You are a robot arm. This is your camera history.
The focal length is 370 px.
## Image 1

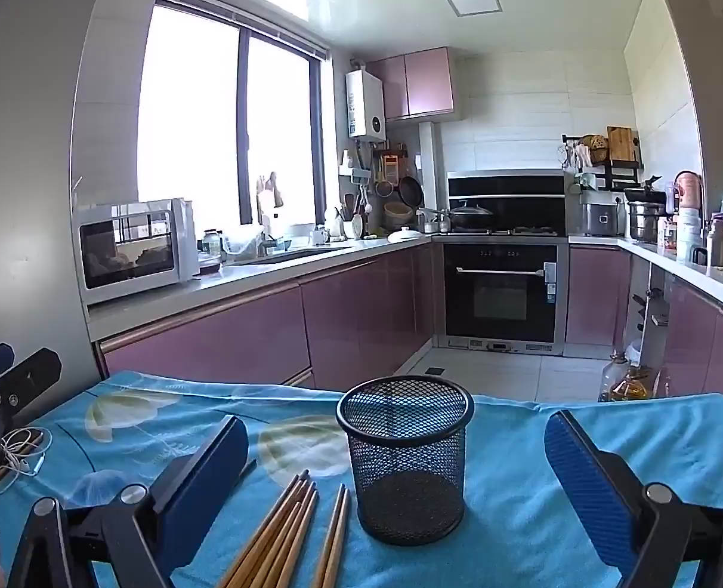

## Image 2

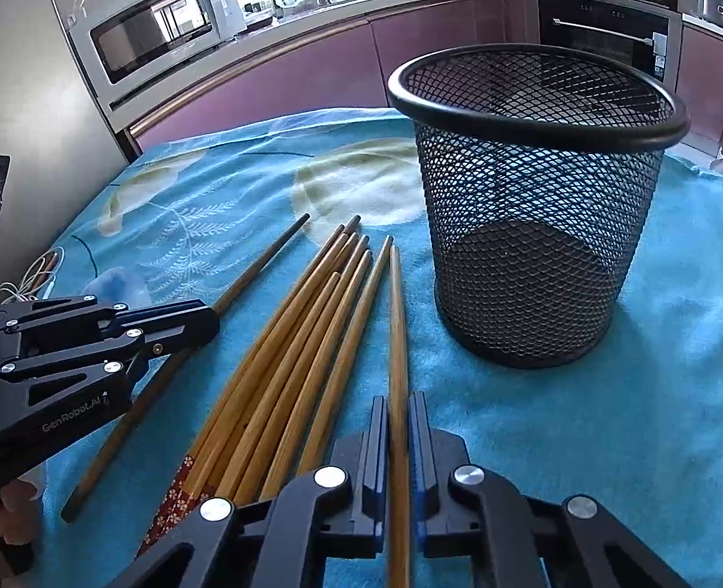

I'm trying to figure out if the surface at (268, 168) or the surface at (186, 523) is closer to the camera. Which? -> Of the surface at (268, 168) and the surface at (186, 523), the one in front from the camera's view is the surface at (186, 523).
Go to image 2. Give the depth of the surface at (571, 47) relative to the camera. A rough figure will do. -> Relative to the camera, the surface at (571, 47) sits at a depth of 1.5m.
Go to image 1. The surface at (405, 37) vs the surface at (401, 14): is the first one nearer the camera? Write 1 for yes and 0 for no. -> 0
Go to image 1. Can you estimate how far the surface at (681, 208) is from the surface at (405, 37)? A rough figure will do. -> The surface at (405, 37) and the surface at (681, 208) sit about 2.1m from each other.
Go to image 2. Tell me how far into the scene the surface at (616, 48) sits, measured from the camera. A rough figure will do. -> Judging by eye, the surface at (616, 48) is 1.3m from the camera.
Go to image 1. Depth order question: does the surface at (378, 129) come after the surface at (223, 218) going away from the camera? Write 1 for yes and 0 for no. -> 1
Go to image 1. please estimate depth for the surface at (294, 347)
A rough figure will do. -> The surface at (294, 347) appears at a camera distance of 1.2m.
